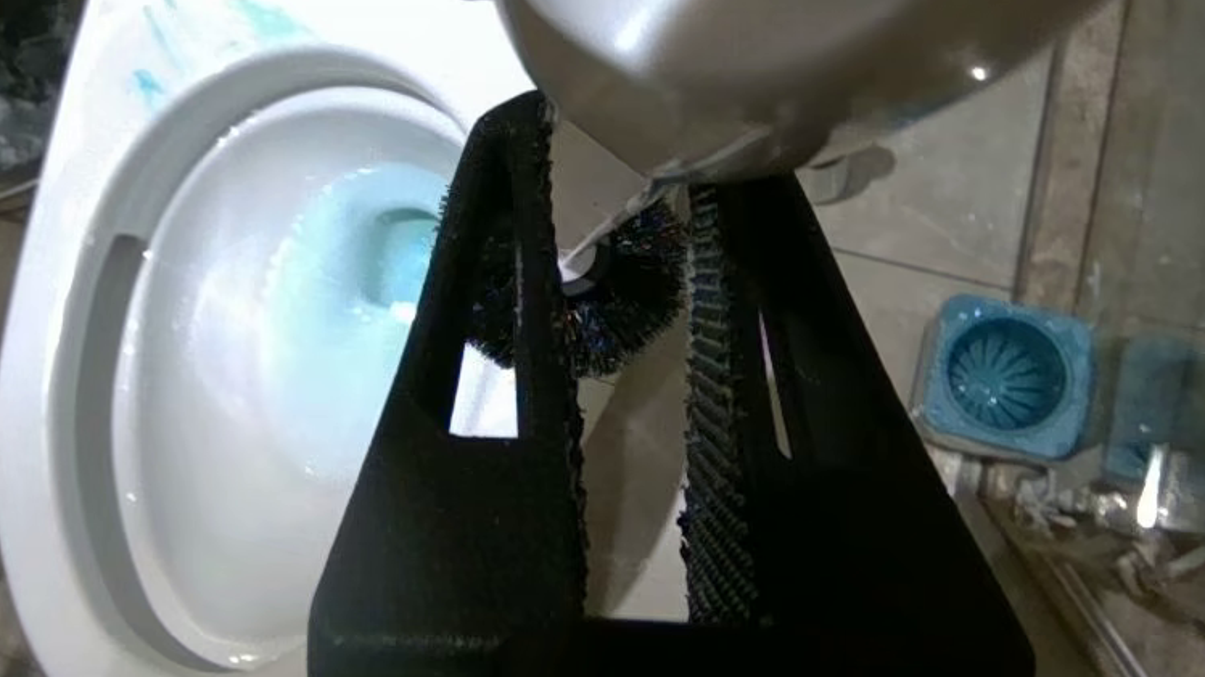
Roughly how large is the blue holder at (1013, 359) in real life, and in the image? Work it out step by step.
Physical size ≈ 10.3 cm
Endpoints: (993, 448), (1025, 307)
Size in pixels = sqrt((1025 - 993)^2 + (448 - 307)^2) = 145 px
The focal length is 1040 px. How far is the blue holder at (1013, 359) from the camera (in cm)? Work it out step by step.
Depth = focal length * physical size / size in pixels = 1040 * 10.3 / 145 = 73.9 cm
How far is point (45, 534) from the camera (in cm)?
62.4
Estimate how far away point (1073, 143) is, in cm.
88.7
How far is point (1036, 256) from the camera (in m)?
0.87
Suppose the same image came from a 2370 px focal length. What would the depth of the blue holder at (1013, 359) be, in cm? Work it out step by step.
Depth = focal length * physical size / size in pixels = 2370 * 10.3 / 145 = 168.4 cm
